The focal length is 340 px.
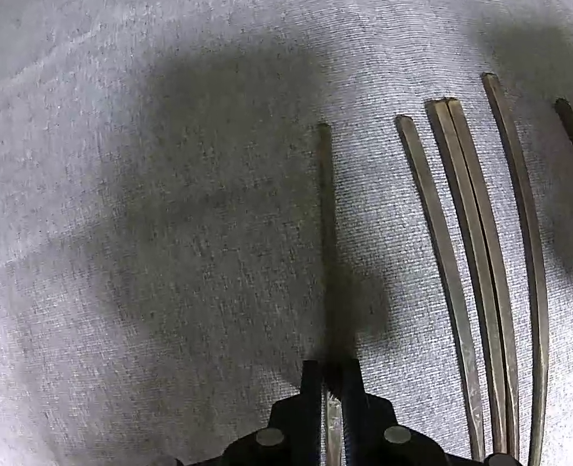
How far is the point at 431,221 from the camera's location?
12.2 cm

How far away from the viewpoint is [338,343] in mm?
125

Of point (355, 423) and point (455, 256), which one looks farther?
point (455, 256)

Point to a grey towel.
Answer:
(103, 178)

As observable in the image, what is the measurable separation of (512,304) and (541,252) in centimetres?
2.6

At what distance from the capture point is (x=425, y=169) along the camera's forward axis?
124 mm

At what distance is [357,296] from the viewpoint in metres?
0.12

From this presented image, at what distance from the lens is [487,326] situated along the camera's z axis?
115 mm

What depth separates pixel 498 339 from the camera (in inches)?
4.47

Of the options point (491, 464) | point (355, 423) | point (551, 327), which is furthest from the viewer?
point (551, 327)

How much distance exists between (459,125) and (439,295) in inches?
2.75

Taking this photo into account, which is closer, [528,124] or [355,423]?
[355,423]

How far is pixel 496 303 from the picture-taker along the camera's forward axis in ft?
0.38

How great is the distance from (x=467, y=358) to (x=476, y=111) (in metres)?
0.10

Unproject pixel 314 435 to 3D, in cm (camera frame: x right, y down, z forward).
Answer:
(0.6, 5.1, 7.6)

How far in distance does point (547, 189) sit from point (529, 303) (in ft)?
0.17

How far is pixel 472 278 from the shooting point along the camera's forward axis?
0.12 meters

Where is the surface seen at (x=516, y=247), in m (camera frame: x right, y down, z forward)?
(0.093, 0.003, 0.116)
